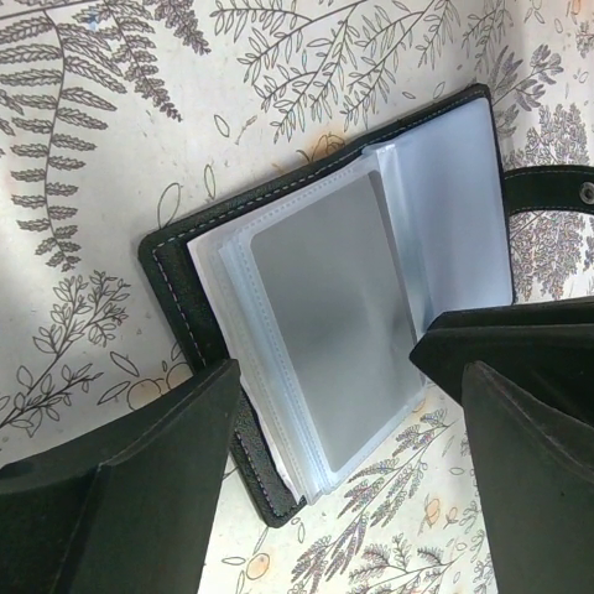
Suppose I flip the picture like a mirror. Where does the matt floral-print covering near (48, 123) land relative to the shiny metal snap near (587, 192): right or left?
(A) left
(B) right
(B)
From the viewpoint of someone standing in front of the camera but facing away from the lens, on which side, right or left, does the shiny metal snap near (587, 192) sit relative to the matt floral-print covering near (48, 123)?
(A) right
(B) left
(A)
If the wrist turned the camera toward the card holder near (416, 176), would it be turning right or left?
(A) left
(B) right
(B)
